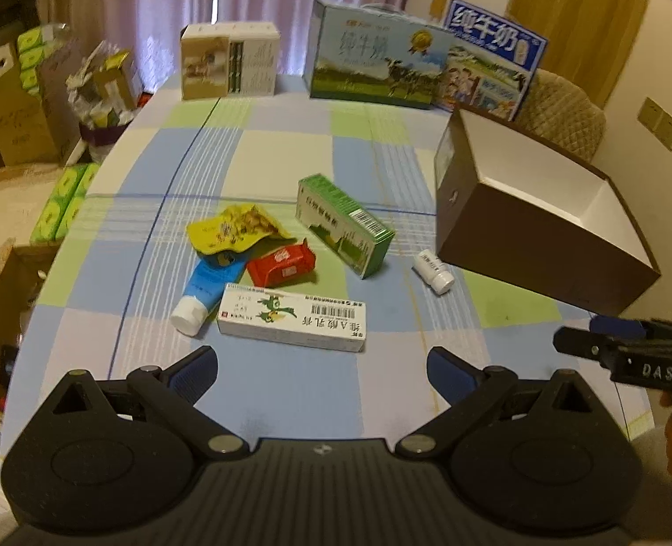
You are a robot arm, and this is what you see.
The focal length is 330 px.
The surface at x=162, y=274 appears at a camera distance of 30.0 cm.
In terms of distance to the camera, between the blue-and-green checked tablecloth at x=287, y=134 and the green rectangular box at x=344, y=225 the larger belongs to the blue-and-green checked tablecloth.
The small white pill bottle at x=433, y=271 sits 33.9 cm from the camera.
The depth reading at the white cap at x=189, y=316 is 25.1 cm.
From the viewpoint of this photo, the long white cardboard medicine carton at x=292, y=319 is 26.9 cm away.
